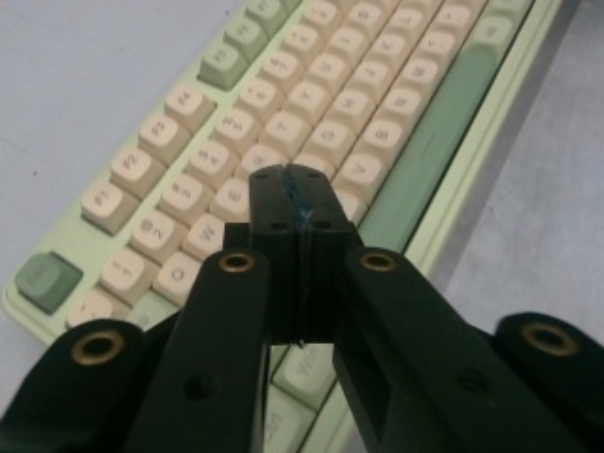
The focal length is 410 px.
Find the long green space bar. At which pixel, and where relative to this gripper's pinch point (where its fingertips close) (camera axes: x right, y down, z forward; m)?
(429,157), offset (0.055, -0.022, 0.056)

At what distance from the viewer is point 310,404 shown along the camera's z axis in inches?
5.14

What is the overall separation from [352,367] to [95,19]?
0.302 m

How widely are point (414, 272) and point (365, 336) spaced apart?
0.051ft

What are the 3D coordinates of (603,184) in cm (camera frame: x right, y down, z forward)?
(12.6, -1.8, 18.4)

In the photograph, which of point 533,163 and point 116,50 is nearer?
point 533,163

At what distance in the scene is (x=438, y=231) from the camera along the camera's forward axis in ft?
0.522

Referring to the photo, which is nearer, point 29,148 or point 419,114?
point 419,114

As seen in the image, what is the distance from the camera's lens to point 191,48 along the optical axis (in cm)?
25.0

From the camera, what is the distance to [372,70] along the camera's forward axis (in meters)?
0.185

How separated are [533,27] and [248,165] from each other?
0.149m

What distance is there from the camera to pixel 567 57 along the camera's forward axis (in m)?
0.217

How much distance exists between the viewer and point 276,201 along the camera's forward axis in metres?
0.099

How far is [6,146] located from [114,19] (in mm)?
115

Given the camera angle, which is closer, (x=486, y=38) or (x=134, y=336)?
(x=134, y=336)

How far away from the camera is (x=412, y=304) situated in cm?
6.9

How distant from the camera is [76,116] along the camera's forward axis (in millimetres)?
234

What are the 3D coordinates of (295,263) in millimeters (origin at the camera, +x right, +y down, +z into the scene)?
(-2, 8, 87)
